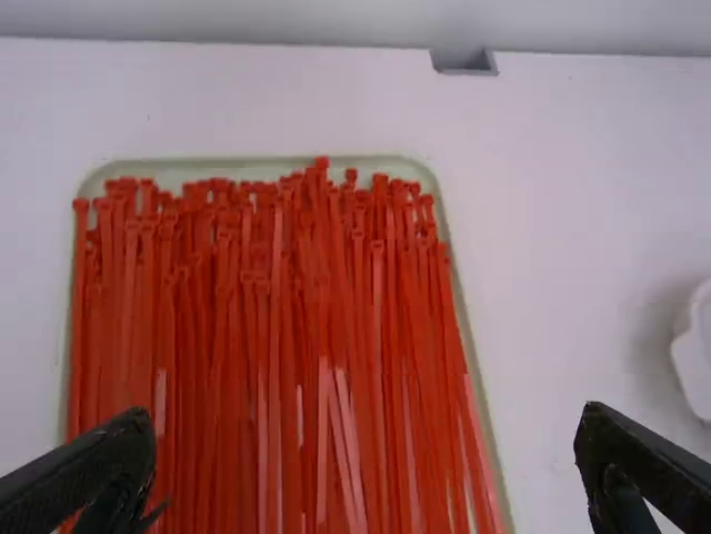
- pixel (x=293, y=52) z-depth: 0.38 m
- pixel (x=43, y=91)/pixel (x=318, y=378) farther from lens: pixel (x=43, y=91)
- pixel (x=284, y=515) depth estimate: 0.25 m
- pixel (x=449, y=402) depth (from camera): 0.29 m
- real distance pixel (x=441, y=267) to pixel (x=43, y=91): 0.33 m
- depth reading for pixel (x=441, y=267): 0.32 m
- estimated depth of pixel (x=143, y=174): 0.31 m
